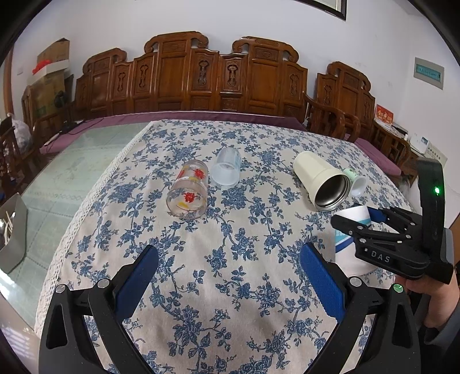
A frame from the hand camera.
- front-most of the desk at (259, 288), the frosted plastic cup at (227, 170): desk
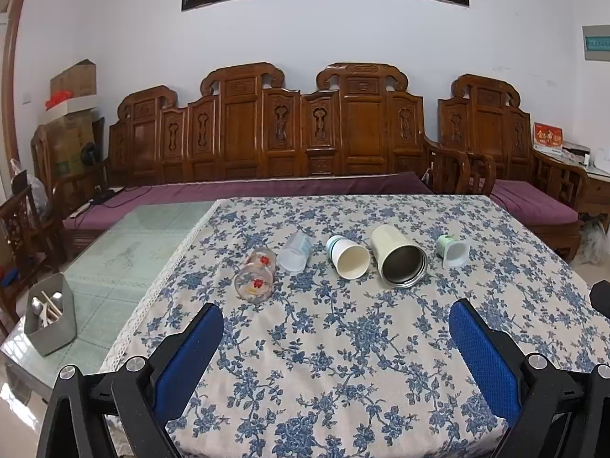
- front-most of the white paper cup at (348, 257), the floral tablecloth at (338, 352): floral tablecloth
